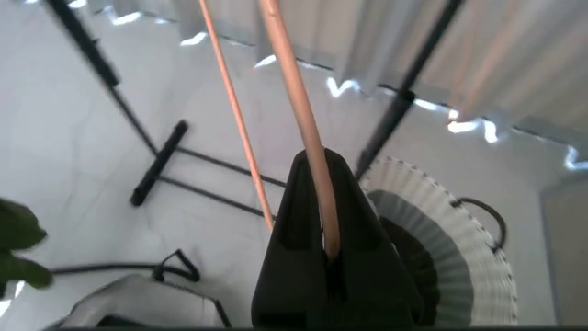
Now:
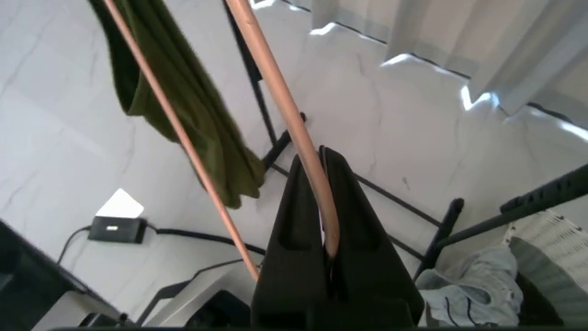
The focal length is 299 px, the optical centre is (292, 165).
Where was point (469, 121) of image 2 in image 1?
[339, 106]
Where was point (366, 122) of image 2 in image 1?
[248, 121]
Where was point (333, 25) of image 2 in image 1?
[204, 34]
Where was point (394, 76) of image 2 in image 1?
[268, 76]
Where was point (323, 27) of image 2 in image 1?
[194, 37]
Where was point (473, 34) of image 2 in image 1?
[324, 30]
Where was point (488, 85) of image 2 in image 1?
[345, 72]
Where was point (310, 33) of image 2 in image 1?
[182, 44]
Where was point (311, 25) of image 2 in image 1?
[181, 36]
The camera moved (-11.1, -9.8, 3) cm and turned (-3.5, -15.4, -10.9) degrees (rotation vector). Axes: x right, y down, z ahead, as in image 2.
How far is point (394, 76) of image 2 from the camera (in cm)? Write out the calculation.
Match in image 1: (268, 76)
Lens distortion: small
With the camera's turn undone = (268, 76) rotated by (3.5, 15.4, 10.9) degrees = (369, 58)
Shift in x = 369 - 394 = -25 px
Pixels from centre = 369 - 292 = 77 px
Depth = (focal length * move right - pixels from centre * move ahead) / shift = (299 * (-11.1) - 77 * 3) / (-25) = (-3318.9 - 231) / (-25) = -3549.9 / (-25) = 142.0 cm
